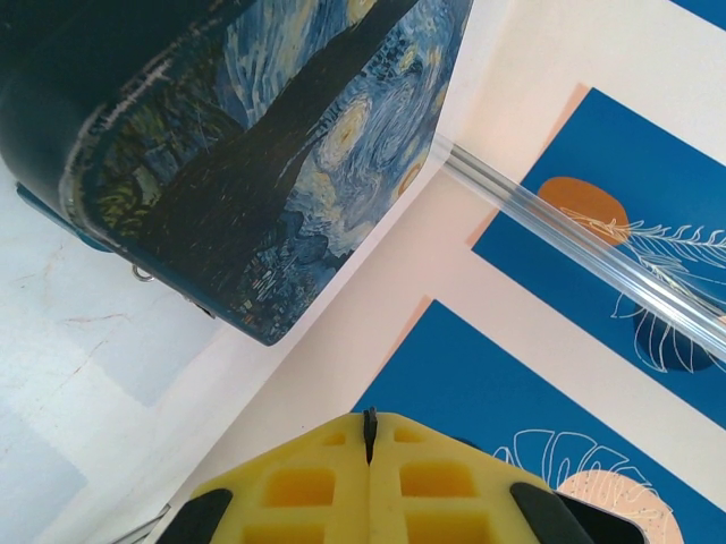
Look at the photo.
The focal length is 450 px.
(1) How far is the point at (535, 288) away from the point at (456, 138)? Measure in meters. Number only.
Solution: 0.296
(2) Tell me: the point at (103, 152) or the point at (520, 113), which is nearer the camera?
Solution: point at (103, 152)
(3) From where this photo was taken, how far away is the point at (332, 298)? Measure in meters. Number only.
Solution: 0.693
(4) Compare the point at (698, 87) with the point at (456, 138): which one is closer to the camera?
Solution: point at (698, 87)
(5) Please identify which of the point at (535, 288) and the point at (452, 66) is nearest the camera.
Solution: point at (452, 66)
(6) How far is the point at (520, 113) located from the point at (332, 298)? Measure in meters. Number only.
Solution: 0.391
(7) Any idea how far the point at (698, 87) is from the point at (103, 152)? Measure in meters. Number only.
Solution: 0.587
